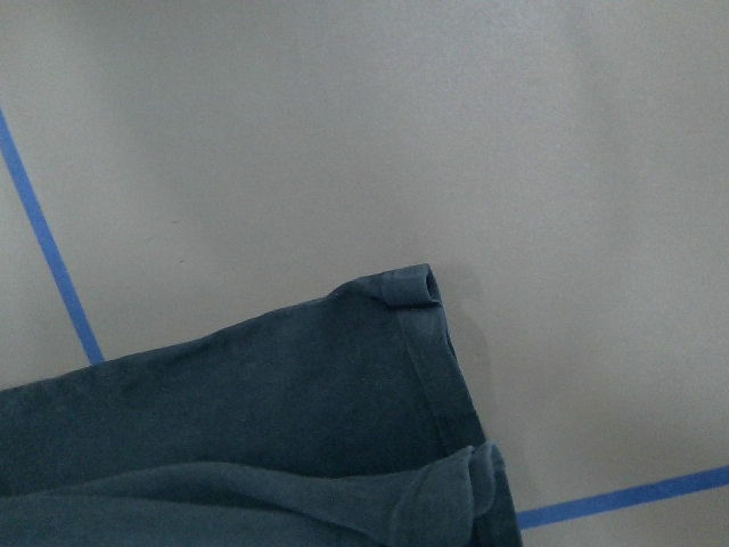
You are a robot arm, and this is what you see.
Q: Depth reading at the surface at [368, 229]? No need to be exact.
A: 261 mm.
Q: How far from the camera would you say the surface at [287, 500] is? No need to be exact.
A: 258 mm.
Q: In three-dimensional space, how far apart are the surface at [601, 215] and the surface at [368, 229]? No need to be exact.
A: 109 mm.
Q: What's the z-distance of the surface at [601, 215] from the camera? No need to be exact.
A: 243 mm.
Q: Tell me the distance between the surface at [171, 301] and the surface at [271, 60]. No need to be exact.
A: 136 mm.
